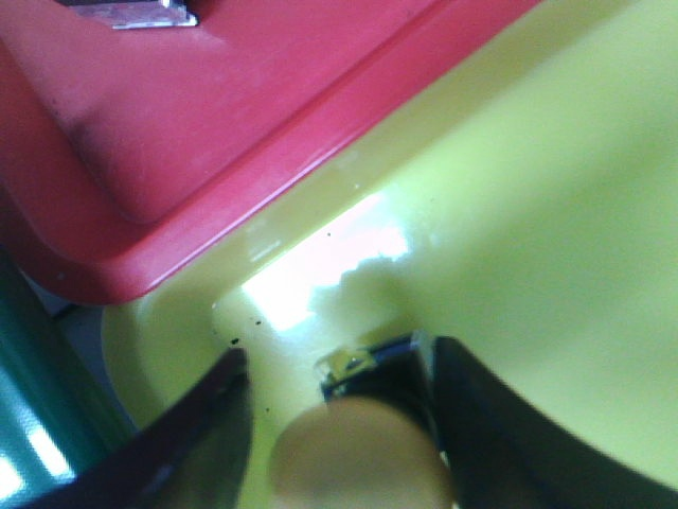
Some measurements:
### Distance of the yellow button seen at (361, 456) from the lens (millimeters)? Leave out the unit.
99

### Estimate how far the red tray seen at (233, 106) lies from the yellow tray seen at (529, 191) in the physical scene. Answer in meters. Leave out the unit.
0.102

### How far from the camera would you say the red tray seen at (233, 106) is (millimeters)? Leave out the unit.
181

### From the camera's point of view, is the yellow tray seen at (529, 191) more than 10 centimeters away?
yes

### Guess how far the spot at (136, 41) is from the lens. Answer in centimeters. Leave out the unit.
18.7

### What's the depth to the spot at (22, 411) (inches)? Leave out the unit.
5.1

